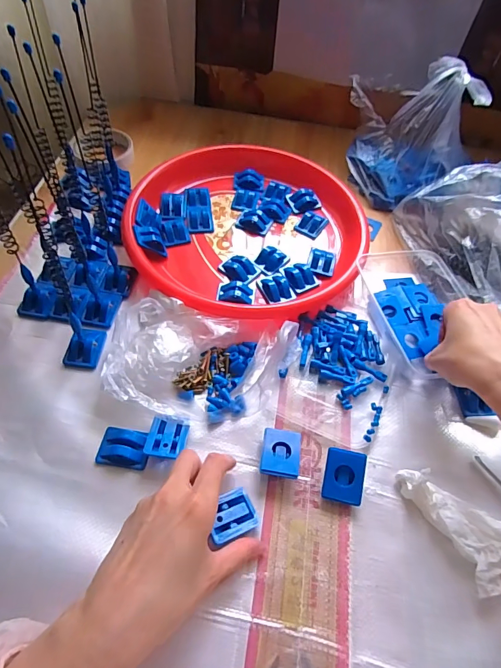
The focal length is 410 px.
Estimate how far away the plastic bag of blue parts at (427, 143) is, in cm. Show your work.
Edge pixels: (461, 60), (373, 207)
Real size: about 23.6 cm
Size in pixels = sqrt((461 - 373)^2 + (207 - 60)^2) = 171 px
Depth = focal length * real size / size in pixels = 410 * 23.6 / 171 = 56.6 cm
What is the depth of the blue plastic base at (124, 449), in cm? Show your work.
Edge pixels: (97, 451), (147, 458)
Real size: about 4.5 cm
Size in pixels = sqrt((147 - 97)^2 + (458 - 451)^2) = 50 px
Depth = focal length * real size / size in pixels = 410 * 4.5 / 50 = 36.9 cm
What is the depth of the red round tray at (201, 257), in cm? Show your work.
Edge pixels: (121, 234), (369, 234)
Real size: about 31.8 cm
Size in pixels = 369 - 121 = 248 px
Depth = focal length * real size / size in pixels = 410 * 31.8 / 248 = 52.6 cm
